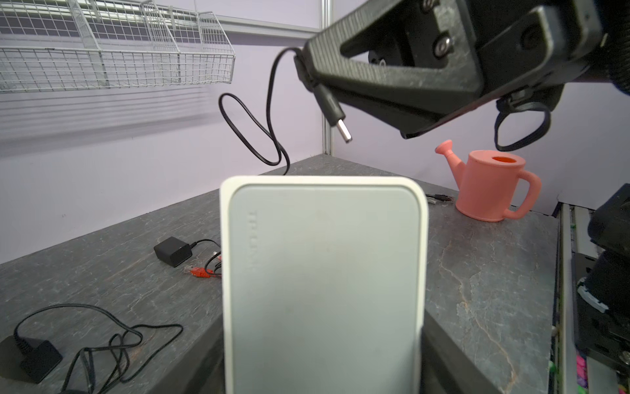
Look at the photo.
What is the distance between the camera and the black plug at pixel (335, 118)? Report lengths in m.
0.101 meters.

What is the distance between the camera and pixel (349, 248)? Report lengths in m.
0.072 meters.

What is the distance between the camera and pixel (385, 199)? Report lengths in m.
0.072 meters.

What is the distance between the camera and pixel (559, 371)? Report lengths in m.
0.237 meters.

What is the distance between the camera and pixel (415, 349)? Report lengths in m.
0.074 meters.

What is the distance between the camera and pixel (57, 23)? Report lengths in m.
0.384 meters.

